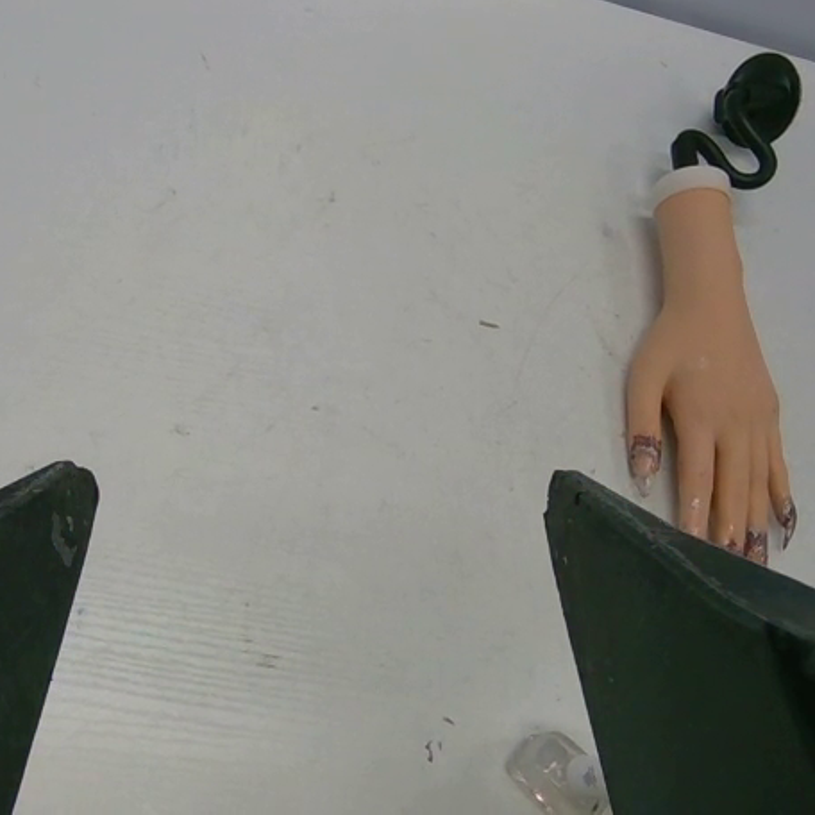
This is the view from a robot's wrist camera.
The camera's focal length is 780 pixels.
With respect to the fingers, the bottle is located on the right.
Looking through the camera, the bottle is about 13.9 inches away.
